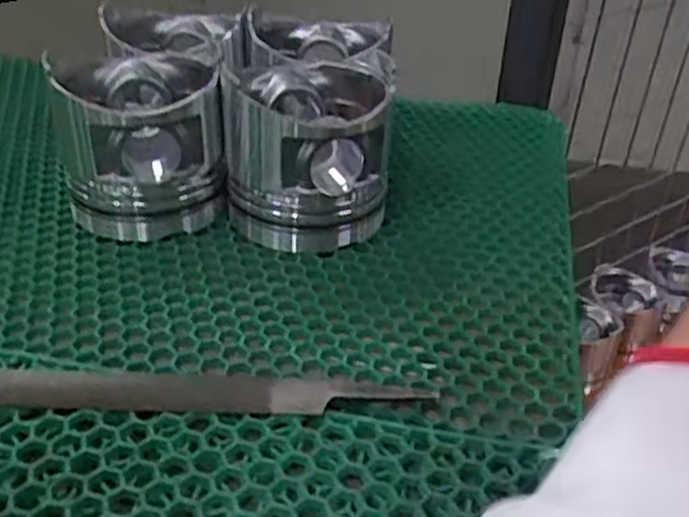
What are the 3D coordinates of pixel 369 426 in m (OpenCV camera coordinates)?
(0.010, 0.066, 0.285)

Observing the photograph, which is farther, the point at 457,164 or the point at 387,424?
the point at 457,164

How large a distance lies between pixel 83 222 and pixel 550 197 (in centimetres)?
28.3

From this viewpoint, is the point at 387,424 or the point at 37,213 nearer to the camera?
the point at 387,424

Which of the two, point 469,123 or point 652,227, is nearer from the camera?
point 469,123

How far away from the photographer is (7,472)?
0.842 feet

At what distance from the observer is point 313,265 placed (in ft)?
1.261

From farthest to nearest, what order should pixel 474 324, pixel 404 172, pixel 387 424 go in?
pixel 404 172 > pixel 474 324 > pixel 387 424

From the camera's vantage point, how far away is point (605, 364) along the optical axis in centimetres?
83.9

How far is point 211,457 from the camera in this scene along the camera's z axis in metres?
0.269

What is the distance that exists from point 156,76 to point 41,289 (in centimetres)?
13.7

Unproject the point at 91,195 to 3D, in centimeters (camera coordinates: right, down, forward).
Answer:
(-13.3, -3.3, 38.5)

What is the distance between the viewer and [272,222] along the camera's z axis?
0.386 meters

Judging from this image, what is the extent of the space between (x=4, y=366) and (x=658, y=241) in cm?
90.9

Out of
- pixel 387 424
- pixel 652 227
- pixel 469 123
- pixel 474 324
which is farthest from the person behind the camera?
pixel 652 227

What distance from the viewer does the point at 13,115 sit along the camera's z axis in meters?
0.500

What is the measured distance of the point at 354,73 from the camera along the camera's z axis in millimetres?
408

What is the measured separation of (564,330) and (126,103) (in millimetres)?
283

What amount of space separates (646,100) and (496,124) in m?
0.424

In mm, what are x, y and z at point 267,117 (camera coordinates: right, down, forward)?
(-38, -69, 356)

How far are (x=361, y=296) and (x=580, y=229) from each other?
587mm

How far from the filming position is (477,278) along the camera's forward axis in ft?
1.271

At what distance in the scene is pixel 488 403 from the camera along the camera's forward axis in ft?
0.993
